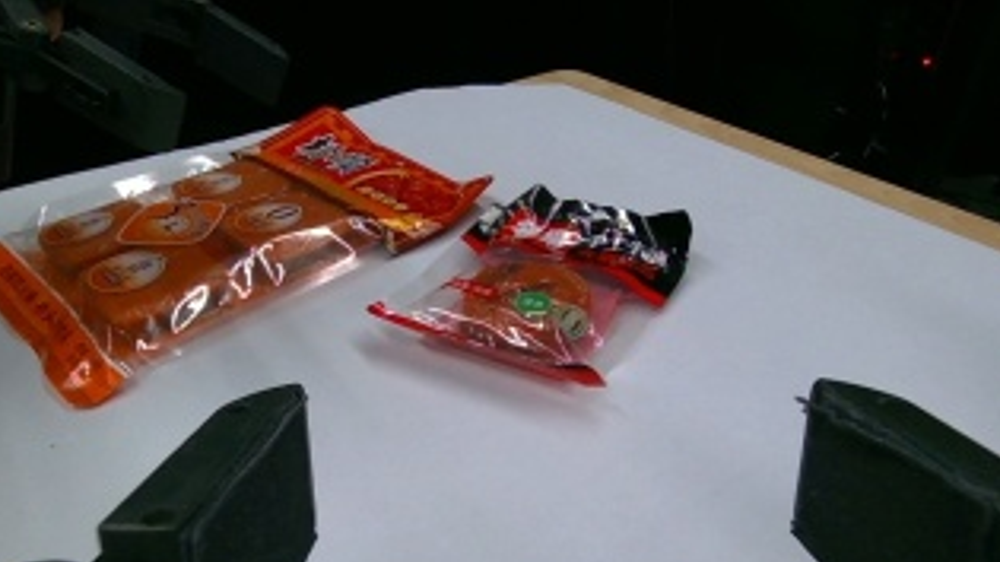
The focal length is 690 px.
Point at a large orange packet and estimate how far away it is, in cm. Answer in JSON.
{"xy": [131, 271], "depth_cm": 34.0}
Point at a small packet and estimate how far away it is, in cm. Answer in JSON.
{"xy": [519, 296], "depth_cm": 31.6}
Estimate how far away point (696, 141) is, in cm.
50.0
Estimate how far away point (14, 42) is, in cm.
22.4
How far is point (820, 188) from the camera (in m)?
0.437
